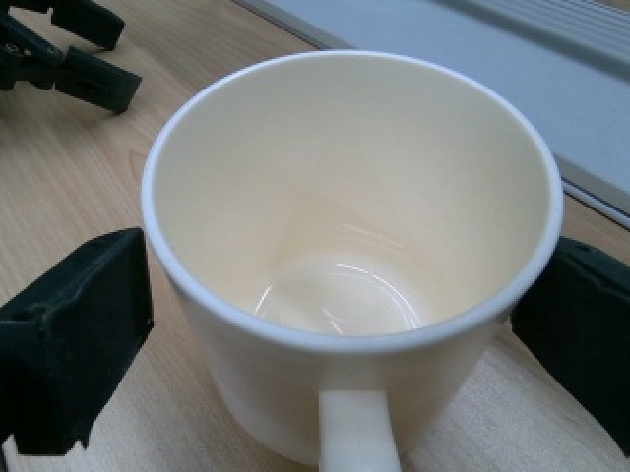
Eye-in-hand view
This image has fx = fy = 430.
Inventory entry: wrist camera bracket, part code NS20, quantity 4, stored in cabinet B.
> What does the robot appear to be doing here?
Grasping or reaching around a cup
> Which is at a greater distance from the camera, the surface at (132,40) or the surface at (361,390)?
The surface at (132,40) is the more distant one.
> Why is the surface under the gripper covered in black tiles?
It isn't; it's light wood grain.
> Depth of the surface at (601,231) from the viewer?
Close to 18.9 cm.
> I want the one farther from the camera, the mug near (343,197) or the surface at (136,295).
The mug near (343,197) is the farther one.
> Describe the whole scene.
A cream-coloured mug stands on a light wood-grain surface, with black gripper fingers on its left and right. Another black mechanical part is visible at the upper left, and a grey ridged panel or ledge runs along the upper right.
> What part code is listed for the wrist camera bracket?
NS20
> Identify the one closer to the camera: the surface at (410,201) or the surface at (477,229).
Looks like the surface at (477,229).
